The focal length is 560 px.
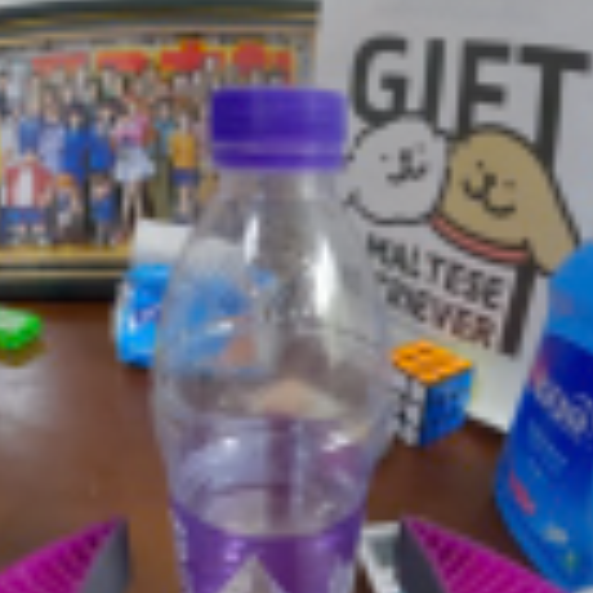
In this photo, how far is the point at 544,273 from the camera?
0.357 metres

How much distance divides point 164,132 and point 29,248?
0.205m

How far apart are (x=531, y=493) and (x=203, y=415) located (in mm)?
241

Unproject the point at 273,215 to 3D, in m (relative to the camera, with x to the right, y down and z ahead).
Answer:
(-0.005, -0.018, 0.124)

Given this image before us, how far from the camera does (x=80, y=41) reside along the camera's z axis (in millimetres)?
565

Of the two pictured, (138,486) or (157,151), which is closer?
(138,486)

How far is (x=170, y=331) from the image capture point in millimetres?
131

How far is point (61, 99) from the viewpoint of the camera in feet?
1.876

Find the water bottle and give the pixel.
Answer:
(273,383)

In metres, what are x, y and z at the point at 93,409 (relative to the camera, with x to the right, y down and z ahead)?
(-0.157, 0.087, 0.411)

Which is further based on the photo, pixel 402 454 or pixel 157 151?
pixel 157 151

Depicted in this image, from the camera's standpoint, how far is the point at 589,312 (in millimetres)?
248

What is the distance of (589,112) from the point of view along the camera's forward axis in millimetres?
306

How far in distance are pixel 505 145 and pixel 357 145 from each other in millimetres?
145

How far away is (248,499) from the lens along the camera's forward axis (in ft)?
0.425

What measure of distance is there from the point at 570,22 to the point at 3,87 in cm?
58.1

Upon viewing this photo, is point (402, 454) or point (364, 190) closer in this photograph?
point (402, 454)

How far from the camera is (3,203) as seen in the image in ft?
1.908
